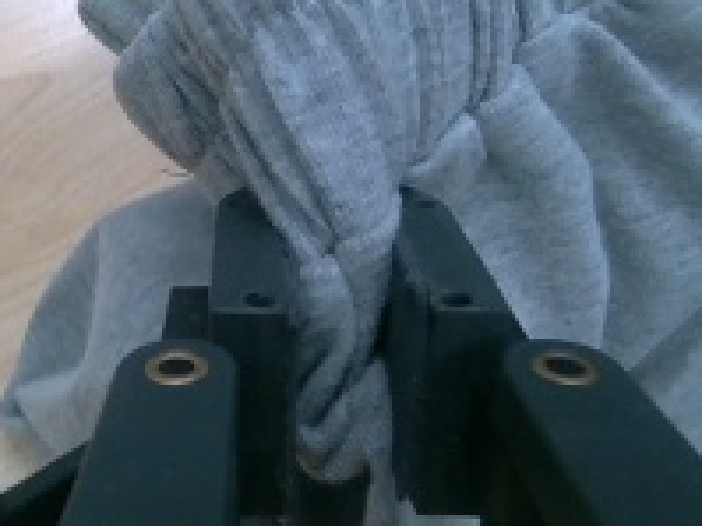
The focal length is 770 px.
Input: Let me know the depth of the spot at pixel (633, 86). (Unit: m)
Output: 0.127 metres
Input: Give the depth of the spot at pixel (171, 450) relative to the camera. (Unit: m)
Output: 0.060 metres
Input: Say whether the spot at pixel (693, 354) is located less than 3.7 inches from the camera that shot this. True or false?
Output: False
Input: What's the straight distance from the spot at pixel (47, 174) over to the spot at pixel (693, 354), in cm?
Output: 16.8 centimetres
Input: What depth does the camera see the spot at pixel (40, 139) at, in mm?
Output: 196 millimetres
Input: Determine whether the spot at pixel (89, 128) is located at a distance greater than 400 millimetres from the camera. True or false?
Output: False
